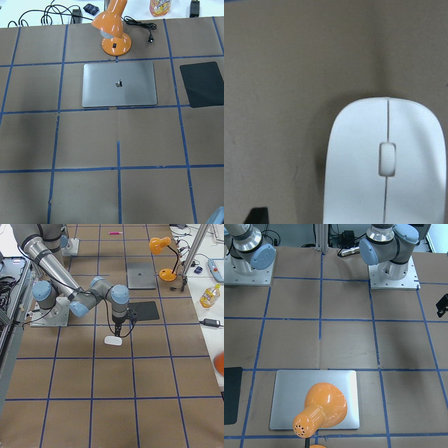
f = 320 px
what's the real distance the mouse near column 385, row 188 to pixel column 384, row 206
Reply in plain English.
They're about 0.9 cm apart.
Looking at this photo, what's the depth of the mouse near column 385, row 188? Reply in plain English.
15.2 cm from the camera.
Give me the range from the camera to pixel column 305, row 121. Reply in plain English.
It's 16.8 cm away.
For this image, determine the depth of pixel column 384, row 206. Reply in plain English.
About 15.3 cm.
Report the depth value at pixel column 400, row 55. Reply in plain English.
It's about 15.8 cm away.
distance camera pixel column 419, row 90
Reply in plain English.
16.1 cm.
For the log: distance between pixel column 315, row 204 and pixel column 328, row 137? Reply in plain English.
About 4.0 cm apart.
